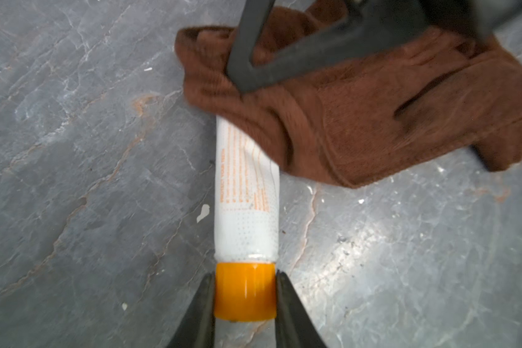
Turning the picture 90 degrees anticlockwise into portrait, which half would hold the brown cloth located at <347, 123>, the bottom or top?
top
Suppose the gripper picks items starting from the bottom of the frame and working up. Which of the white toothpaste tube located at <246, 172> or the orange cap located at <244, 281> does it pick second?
the white toothpaste tube
